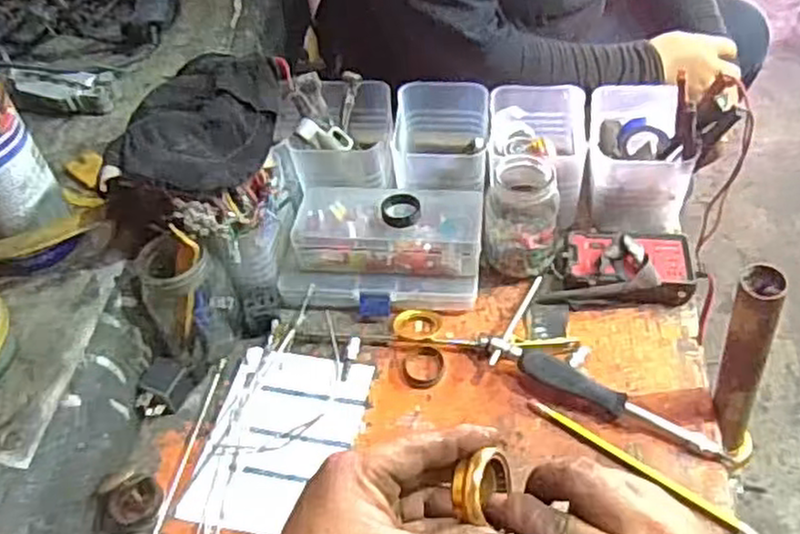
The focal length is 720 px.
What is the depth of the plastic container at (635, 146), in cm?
67.9
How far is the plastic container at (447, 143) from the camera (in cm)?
68.6
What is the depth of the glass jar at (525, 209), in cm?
63.1
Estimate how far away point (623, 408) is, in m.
0.531
